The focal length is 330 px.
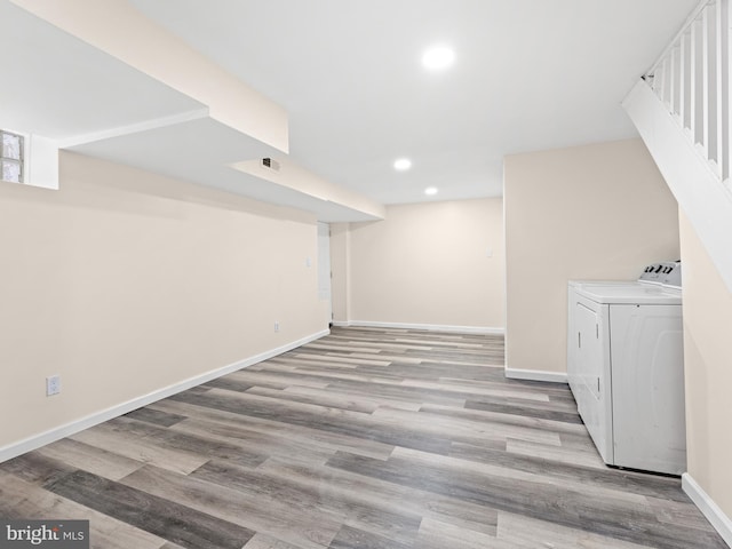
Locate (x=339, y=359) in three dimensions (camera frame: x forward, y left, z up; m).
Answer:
(4.31, 0.35, -1.10)

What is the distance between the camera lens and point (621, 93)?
2.35m

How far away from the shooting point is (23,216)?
2.19 m

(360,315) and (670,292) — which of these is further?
(360,315)

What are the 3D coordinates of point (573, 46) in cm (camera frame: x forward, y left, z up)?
(184, -114, 125)

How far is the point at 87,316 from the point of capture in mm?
2529

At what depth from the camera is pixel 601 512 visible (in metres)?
1.57

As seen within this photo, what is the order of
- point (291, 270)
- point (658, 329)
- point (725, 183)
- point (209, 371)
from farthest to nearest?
1. point (291, 270)
2. point (209, 371)
3. point (658, 329)
4. point (725, 183)

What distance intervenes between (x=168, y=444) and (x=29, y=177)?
6.56 feet

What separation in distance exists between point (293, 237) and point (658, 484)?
14.6ft

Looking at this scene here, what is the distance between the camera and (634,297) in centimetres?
193

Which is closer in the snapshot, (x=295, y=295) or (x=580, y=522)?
(x=580, y=522)

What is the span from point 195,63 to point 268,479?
2.33 metres

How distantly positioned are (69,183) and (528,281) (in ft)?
13.3

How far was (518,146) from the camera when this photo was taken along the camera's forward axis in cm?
333

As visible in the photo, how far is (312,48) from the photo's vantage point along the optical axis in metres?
1.83

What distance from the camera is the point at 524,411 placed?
2709 mm

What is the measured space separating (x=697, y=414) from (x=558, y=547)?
0.98 m

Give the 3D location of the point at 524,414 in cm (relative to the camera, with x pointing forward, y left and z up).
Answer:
(264, -125, -111)

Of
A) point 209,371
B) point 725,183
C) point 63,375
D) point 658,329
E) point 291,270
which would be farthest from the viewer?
point 291,270

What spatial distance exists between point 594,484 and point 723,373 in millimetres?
829

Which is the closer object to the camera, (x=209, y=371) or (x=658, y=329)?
(x=658, y=329)

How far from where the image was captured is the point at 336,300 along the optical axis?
22.4 feet
